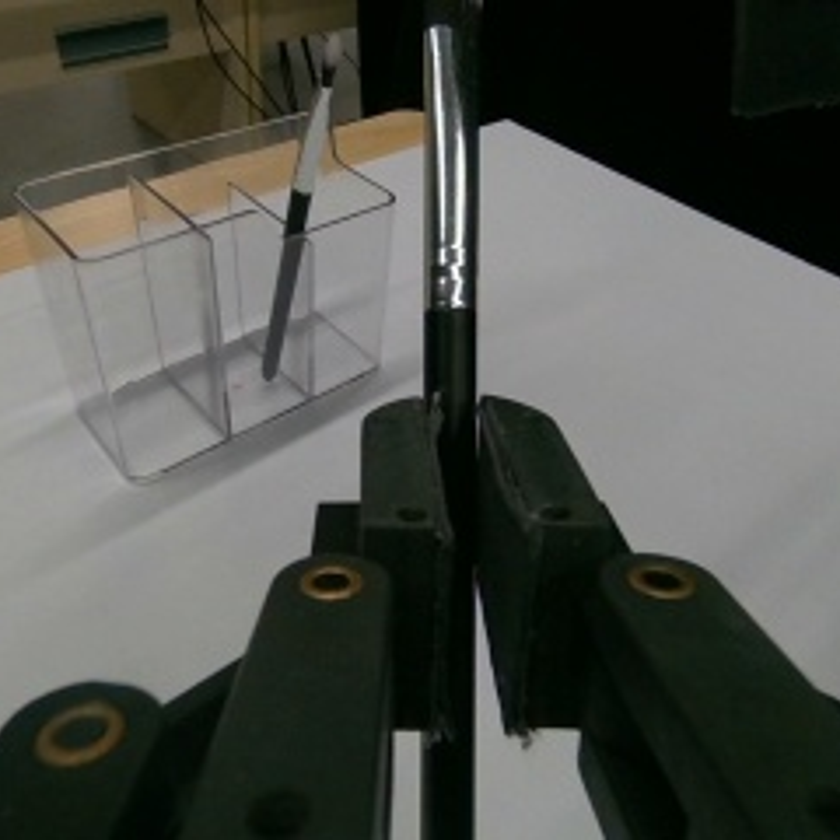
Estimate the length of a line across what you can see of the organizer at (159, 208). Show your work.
Physical size ≈ 11.3 cm
Opposite edges: (188, 143), (268, 419)
Size in the image = √((268 - 188)² + (419 - 143)²) = 287 px
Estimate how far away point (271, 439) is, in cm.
31.9
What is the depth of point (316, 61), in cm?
173.4
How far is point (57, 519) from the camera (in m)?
0.282
